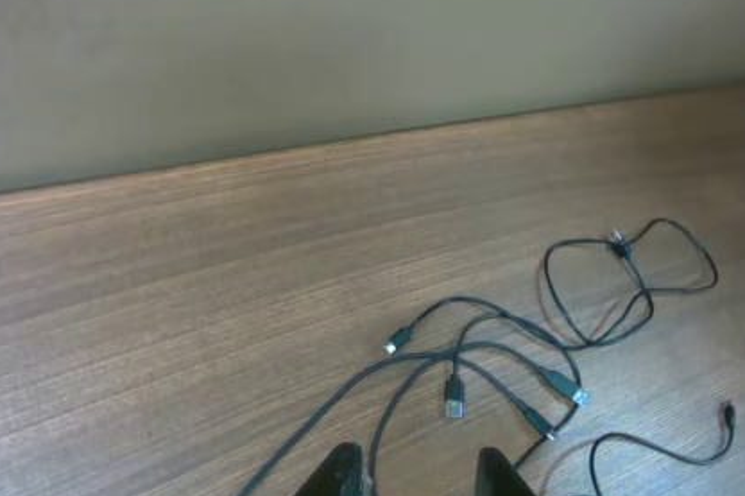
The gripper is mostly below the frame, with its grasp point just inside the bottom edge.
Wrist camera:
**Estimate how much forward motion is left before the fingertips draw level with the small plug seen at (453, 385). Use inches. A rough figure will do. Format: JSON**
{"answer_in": 12}

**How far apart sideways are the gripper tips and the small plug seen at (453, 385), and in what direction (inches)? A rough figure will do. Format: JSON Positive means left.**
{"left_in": -1}

